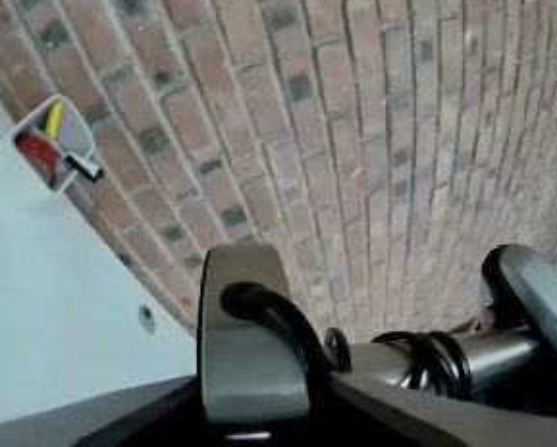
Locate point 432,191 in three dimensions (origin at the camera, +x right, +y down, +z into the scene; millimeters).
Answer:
(365, -76, 649)

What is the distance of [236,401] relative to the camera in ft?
0.248

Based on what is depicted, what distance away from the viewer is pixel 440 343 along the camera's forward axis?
0.129 m

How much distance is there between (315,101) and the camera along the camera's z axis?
0.443 meters

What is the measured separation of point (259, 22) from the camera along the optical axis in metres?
0.350

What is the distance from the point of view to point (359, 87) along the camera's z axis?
0.447 metres

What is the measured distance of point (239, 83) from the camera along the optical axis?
1.296 ft

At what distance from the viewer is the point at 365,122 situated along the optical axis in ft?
1.608

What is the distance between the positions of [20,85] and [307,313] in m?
0.811

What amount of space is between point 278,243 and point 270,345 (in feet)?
1.727

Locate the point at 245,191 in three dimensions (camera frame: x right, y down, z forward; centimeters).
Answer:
(-5.8, -5.7, 51.0)

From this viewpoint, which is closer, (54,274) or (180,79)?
(54,274)

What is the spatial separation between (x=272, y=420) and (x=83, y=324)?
0.374 metres

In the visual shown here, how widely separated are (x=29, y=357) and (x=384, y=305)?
0.936m

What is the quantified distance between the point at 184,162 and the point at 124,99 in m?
0.131

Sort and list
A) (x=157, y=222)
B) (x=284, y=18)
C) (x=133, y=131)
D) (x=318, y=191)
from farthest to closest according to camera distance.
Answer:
(x=318, y=191)
(x=157, y=222)
(x=133, y=131)
(x=284, y=18)

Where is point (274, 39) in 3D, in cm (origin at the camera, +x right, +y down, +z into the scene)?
(-0.3, -25.7, 37.0)

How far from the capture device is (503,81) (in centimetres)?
51.0

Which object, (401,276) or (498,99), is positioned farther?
(401,276)

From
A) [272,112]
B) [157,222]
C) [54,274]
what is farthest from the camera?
[157,222]

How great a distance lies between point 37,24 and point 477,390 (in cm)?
54.7

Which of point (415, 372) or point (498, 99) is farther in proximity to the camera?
point (498, 99)

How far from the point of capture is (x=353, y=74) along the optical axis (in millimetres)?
431
